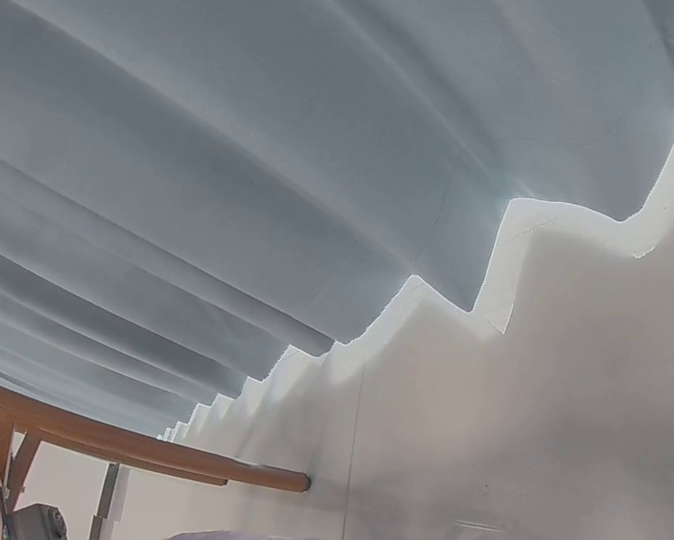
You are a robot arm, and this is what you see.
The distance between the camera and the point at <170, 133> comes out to 37.9 centimetres.
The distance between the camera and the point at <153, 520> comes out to 113.3 centimetres.
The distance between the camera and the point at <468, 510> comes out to 26.1 centimetres.
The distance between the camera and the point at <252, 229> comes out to 42.6 centimetres.
